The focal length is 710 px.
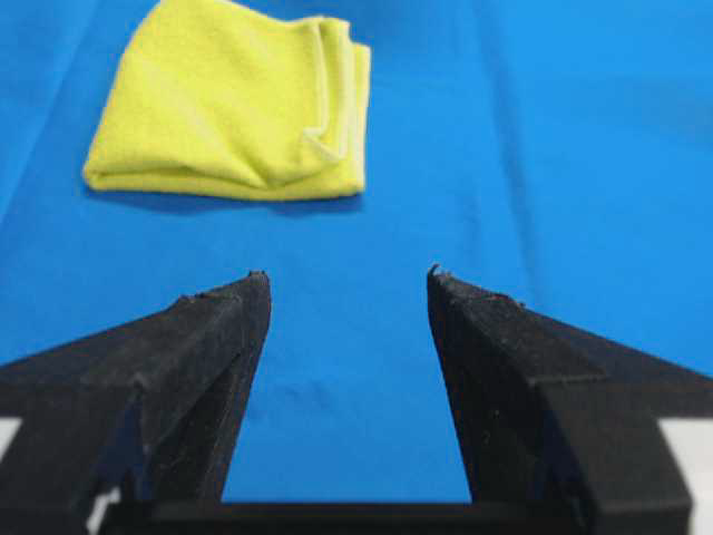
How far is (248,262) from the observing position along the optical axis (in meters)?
0.370

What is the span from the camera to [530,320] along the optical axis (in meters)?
0.121

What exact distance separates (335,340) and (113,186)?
157 mm

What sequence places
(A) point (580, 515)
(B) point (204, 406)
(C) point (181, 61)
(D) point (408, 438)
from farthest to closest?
(C) point (181, 61) → (D) point (408, 438) → (B) point (204, 406) → (A) point (580, 515)

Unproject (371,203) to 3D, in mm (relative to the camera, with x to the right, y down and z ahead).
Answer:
(16, -33, 399)

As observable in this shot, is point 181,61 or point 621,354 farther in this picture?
point 181,61

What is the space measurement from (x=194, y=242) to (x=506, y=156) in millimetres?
192

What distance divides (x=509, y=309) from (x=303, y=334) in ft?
0.732

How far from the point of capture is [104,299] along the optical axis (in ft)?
1.163

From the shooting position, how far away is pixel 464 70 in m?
0.474

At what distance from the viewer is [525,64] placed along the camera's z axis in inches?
18.80

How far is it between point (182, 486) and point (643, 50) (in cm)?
46.9

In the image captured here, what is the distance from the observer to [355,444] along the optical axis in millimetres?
310

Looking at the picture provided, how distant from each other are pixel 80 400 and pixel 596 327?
1.000 feet

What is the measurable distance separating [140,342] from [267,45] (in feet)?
1.206

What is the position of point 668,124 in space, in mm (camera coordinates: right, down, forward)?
(206, -88, 447)

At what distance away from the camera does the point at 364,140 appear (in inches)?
16.77

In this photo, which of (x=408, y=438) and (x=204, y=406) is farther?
(x=408, y=438)

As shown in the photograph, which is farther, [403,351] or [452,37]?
[452,37]

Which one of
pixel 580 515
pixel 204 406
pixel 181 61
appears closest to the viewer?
pixel 580 515

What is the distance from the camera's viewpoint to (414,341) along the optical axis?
0.343 metres

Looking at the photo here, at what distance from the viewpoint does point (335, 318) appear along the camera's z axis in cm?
35.0

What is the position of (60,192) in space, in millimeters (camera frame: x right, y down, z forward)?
(-160, -40, 399)
